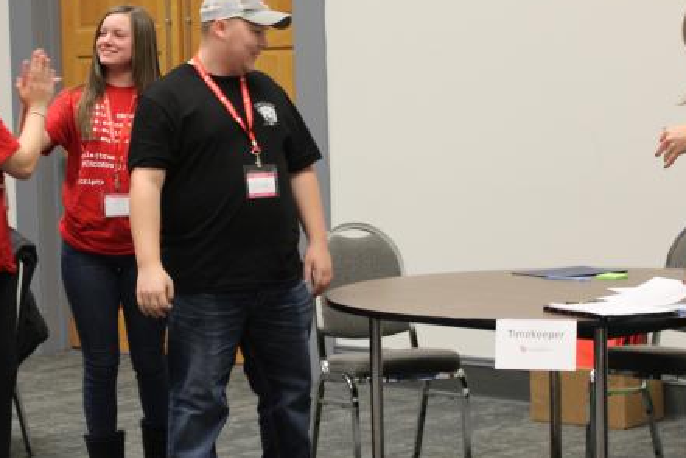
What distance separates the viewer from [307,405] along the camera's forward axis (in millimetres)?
4747

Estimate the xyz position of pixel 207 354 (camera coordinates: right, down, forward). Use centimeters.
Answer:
(-34, 32, 457)

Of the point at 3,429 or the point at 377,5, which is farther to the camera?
the point at 377,5

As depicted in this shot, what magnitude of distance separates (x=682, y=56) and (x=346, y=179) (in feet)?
5.08

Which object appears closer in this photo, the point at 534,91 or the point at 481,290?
the point at 481,290

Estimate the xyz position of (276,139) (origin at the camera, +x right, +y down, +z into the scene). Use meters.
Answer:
(-0.17, -0.23, 4.63)

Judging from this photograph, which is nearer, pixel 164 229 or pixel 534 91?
pixel 164 229

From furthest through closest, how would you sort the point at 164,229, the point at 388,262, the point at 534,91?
the point at 534,91 > the point at 388,262 > the point at 164,229

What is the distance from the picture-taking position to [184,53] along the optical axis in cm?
792

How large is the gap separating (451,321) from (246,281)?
24.0 inches

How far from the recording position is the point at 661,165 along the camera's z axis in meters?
6.43

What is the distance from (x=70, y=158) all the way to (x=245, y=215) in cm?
80

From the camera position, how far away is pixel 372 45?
7.16 metres

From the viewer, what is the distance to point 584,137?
21.7 feet

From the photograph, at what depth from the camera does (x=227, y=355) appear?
4.61m

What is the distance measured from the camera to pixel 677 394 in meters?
6.55

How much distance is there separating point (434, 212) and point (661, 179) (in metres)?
0.99

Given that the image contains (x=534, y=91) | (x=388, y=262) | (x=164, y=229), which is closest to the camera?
(x=164, y=229)

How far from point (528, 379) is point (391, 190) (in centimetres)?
94

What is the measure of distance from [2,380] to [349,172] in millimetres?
2824

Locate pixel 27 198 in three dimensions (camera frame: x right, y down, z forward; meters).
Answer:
(-1.47, -0.14, 8.32)

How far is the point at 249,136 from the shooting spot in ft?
15.0

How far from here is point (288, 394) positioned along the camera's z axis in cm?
472
